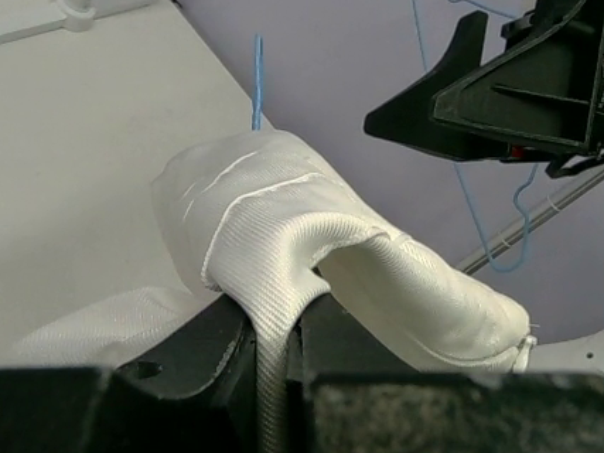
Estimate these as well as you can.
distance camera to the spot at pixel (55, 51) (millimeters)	737
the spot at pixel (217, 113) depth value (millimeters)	875
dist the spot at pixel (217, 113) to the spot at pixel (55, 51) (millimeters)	248
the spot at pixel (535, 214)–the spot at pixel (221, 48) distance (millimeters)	605
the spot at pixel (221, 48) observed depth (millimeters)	996
